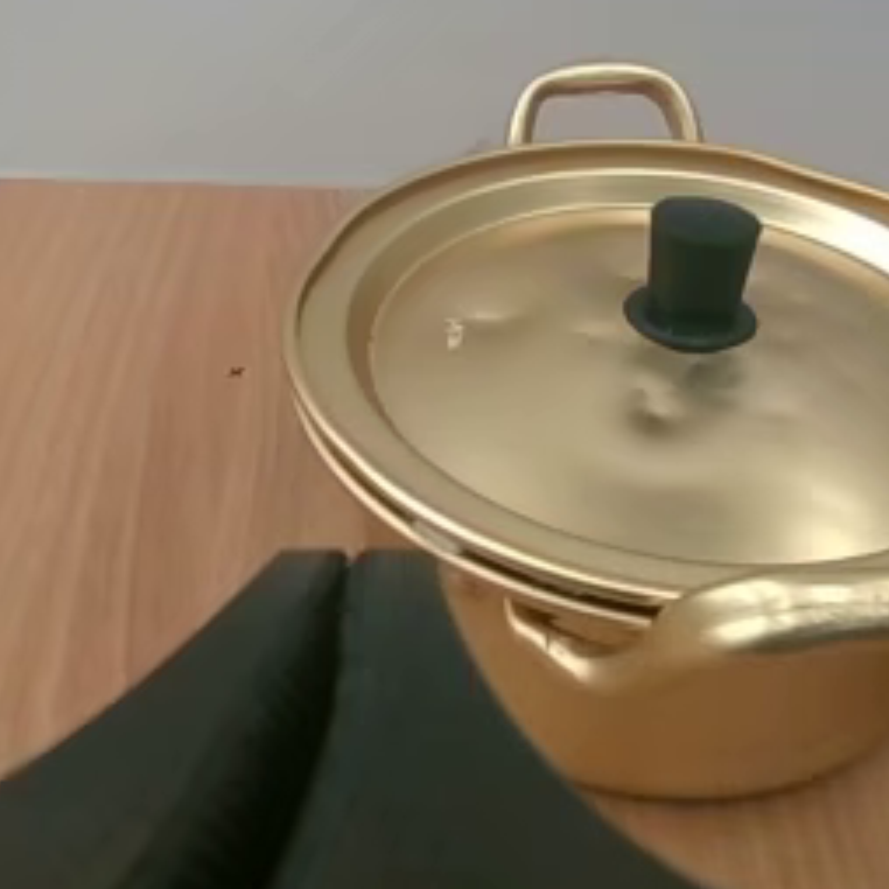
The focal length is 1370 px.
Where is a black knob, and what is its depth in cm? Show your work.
Location: (691, 309)
Edge pixels: (688, 352), (699, 198)
Apparent size = √((699 - 688)² + (352 - 198)²) = 154 px
Physical size ≈ 3.2 cm
Distance from the camera = focal length · physical size / apparent size = 1370 · 3.2 / 154 = 28.5 cm
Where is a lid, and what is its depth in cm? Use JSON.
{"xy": [628, 372], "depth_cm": 26.9}
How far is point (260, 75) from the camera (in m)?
0.468
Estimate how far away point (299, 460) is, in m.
0.358
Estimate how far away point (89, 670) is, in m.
0.292
